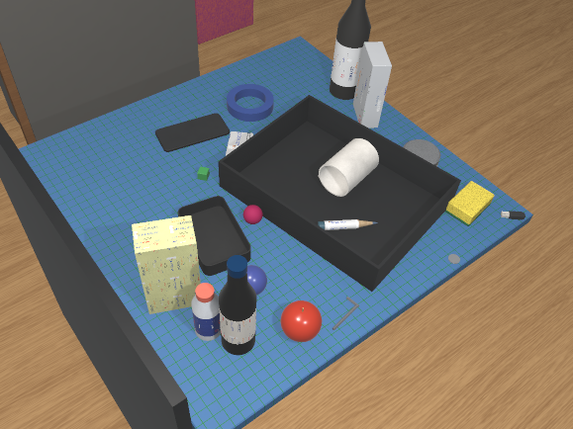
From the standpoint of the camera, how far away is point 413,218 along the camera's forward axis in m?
1.23

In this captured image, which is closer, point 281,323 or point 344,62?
point 281,323

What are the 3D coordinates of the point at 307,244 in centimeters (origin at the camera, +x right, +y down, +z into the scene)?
(4.1, 6.0, 116.4)

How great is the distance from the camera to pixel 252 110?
139.4 cm

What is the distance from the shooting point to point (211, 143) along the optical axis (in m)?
1.35

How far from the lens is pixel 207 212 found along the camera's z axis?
3.971 ft

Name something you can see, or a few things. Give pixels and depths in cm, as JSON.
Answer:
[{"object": "marker", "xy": [343, 224], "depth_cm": 118.7}, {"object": "bottle", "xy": [350, 44], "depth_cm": 135.5}, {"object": "sponge", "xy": [469, 203], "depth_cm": 122.6}, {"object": "phone", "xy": [192, 132], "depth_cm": 135.5}]

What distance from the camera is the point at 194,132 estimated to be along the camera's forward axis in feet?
4.45

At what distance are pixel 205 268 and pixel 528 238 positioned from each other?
4.689ft

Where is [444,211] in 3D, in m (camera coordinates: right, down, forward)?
(0.335, -0.007, 1.248)

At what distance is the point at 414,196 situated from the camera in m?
1.27

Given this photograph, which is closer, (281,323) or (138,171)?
(281,323)

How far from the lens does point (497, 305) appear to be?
75.25 inches

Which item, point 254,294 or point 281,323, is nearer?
point 254,294

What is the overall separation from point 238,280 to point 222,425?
0.25m

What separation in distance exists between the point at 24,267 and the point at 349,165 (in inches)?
48.89

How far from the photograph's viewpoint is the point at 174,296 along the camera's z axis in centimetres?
102.7

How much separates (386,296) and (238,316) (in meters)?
0.33
